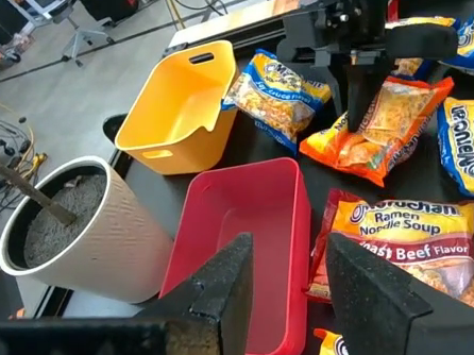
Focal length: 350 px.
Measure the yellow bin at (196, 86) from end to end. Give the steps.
Actual size: about 22.0 cm
Edges: (155, 170), (226, 42)
Size in the image = sqrt((226 - 155)^2 + (170 - 42)^2) = 146 px
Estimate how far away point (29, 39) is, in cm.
480.5
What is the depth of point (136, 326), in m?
0.04
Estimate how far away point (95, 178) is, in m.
0.37
